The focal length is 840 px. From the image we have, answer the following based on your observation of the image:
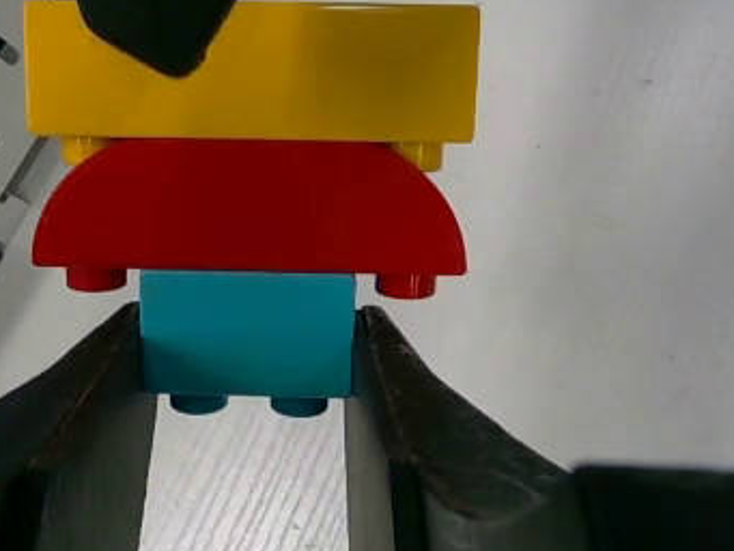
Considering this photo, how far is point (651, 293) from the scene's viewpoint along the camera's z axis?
0.28m

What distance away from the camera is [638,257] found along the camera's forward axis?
0.28 m

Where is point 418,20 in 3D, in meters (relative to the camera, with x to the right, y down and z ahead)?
(0.007, -0.035, 0.114)

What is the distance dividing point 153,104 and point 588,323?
0.20m

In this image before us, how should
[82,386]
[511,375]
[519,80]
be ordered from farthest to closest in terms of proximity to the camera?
[519,80], [511,375], [82,386]

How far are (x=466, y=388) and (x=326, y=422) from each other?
0.159 feet

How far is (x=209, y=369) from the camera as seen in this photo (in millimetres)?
124

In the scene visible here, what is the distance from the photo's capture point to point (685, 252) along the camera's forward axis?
0.28 m

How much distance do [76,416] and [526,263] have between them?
217 mm

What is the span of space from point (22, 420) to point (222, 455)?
21.1 cm

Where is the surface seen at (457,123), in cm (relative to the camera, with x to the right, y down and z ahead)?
(1.2, -2.1, 11.7)

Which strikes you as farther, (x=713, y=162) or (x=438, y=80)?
(x=713, y=162)

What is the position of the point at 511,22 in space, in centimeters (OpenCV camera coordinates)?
(5.3, -9.4, 31.5)

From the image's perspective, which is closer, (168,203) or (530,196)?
(168,203)

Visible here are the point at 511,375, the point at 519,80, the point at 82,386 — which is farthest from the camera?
the point at 519,80

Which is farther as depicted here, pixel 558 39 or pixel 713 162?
pixel 558 39

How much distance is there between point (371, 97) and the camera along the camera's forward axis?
4.53 inches

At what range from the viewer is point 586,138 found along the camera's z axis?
29.8 centimetres

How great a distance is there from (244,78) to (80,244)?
3.3cm

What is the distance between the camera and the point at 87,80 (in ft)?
0.36

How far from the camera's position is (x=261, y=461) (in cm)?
29.2

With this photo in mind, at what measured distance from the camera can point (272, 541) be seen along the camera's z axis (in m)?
0.28

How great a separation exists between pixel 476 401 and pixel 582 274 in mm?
54
